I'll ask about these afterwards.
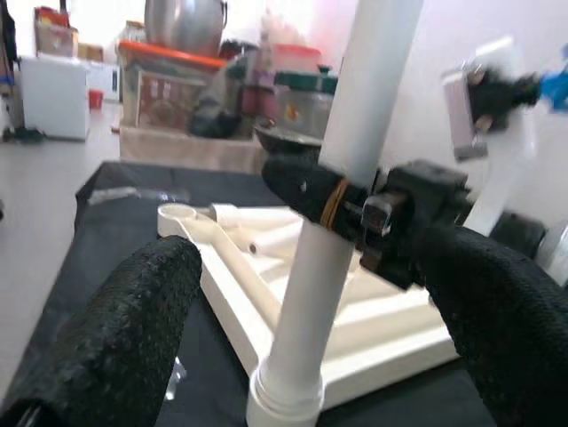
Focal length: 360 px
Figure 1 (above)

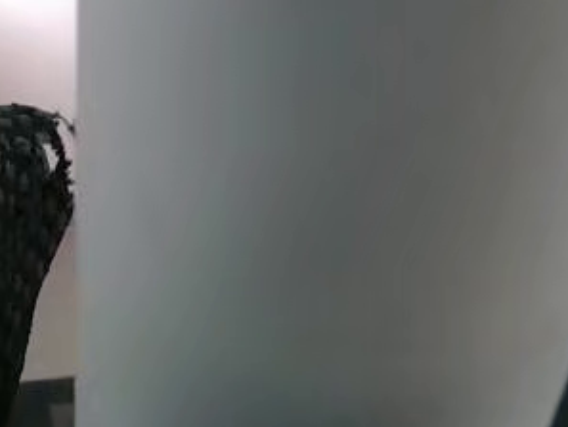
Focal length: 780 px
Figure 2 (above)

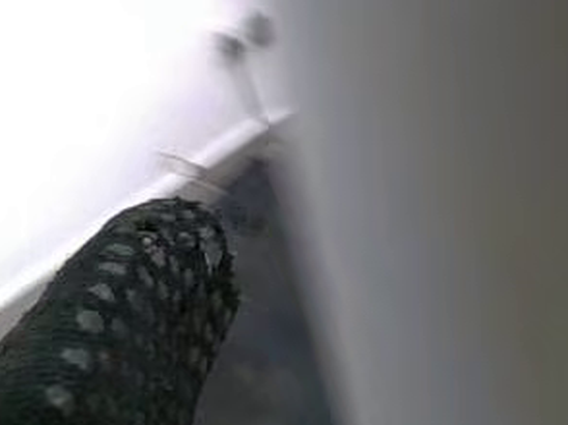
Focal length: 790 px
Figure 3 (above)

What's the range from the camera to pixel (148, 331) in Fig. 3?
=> That's 3 inches.
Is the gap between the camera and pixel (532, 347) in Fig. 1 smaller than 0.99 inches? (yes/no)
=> No.
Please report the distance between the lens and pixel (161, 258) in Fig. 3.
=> Estimated at 3 inches.
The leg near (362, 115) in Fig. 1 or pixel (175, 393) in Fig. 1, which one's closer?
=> The leg near (362, 115) in Fig. 1 is closest.
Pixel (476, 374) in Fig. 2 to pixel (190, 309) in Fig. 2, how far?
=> Roughly 1 inch in a straight line.
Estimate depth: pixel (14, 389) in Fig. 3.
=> Estimated at 3 inches.
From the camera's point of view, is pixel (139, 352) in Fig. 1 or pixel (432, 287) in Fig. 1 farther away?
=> Pixel (432, 287) in Fig. 1.
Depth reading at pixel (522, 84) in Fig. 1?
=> Roughly 6 inches from the viewpoint.
